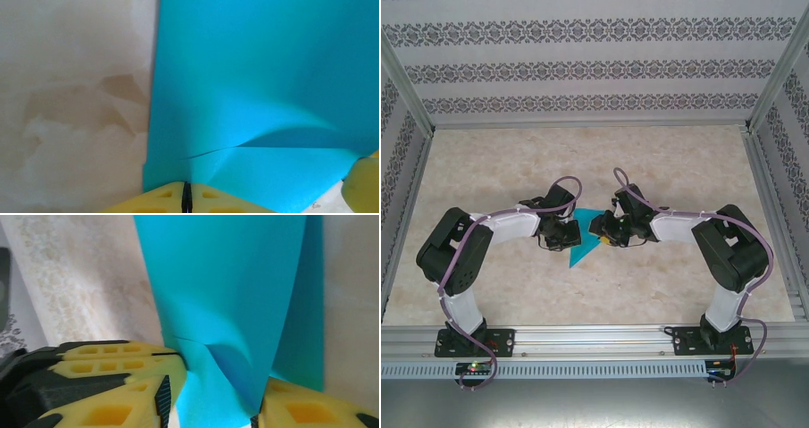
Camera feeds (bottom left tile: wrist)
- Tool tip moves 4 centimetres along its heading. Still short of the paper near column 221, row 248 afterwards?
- no
